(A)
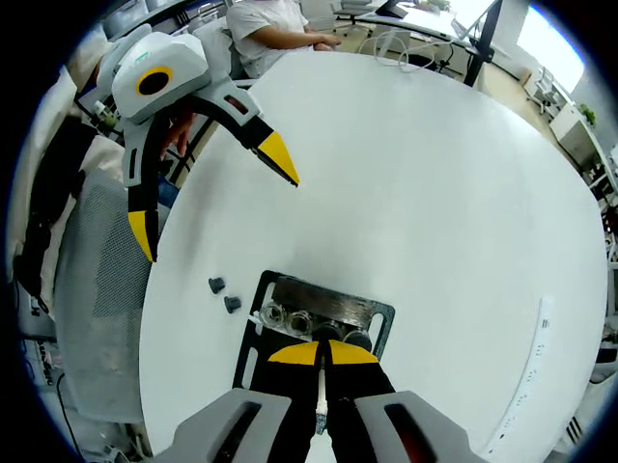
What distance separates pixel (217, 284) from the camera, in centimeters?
20.1 cm
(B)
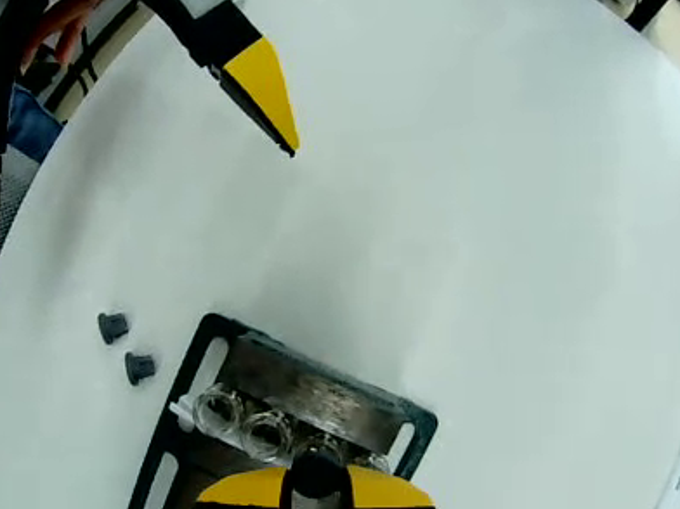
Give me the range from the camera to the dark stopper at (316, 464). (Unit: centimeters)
11.4 cm
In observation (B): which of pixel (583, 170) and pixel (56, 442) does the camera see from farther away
pixel (583, 170)
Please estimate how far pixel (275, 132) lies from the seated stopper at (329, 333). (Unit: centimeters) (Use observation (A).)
15.8 cm
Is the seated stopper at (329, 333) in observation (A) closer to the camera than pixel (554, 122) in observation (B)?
yes
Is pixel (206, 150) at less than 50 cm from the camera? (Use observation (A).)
yes
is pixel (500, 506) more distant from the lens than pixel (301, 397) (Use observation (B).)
yes
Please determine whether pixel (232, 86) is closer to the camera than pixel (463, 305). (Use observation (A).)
yes
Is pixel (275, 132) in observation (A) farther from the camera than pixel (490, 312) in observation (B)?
no
